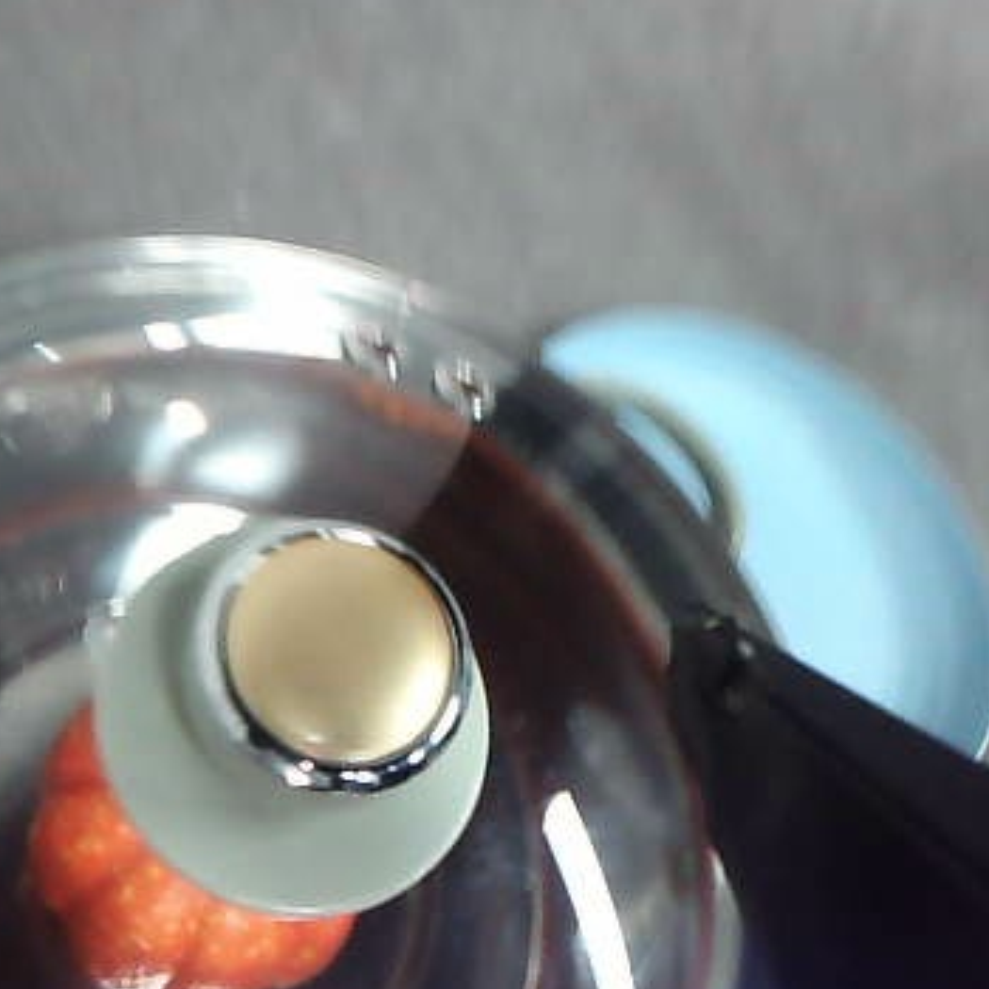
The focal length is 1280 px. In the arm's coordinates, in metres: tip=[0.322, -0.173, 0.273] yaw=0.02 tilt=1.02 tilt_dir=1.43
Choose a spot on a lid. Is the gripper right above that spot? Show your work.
Lid: pixel (332, 801)
Spot straight below the gripper: (204, 892)
Gap right in the picture ≈ 0.018 m
Gap up in the picture ≈ 0.012 m
Picture right, in the arm's axes = (cos(yaw), sin(yaw)) = (cos(0.02), sin(0.02)) = (1.000, 0.020)
Picture up, in the arm's axes = (-sin(yaw), cos(yaw)) = (-0.020, 1.000)
Move = gap right * picture right + gap up * picture up = 0.018 * (1.000, 0.020) + 0.012 * (-0.020, 1.000) = (0.018, 0.012) m
Goal = tip + move = (0.322, -0.173) + (0.018, 0.012) = (0.340, -0.161) m
Length of the move = sqrt(0.018^2 + 0.012^2) = 0.022 m
Lined up (within 0.02 m)? 0.022 >= 0.02, so no
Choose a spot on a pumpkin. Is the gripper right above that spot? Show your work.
Pumpkin: pixel (142, 922)
Spot straight below the gripper: (204, 892)
Gap right in the picture ≈ -0.003 m
Gap up in the picture ≈ 0.013 m (measured in the arm's xy plane; from this camera angle, the point appears below the landing spot)
Picture right, in the arm's axes = (cos(yaw), sin(yaw)) = (cos(0.02), sin(0.02)) = (1.000, 0.020)
Picture up, in the arm's axes = (-sin(yaw), cos(yaw)) = (-0.020, 1.000)
Move = gap right * picture right + gap up * picture up = -0.003 * (1.000, 0.020) + 0.013 * (-0.020, 1.000) = (-0.003, 0.013) m
Goal = tip + move = (0.322, -0.173) + (-0.003, 0.013) = (0.319, -0.160) m
Length of the move = sqrt((-0.003)^2 + 0.013^2) = 0.013 m
Lined up (within 0.02 m)? 0.013 < 0.02, so yes
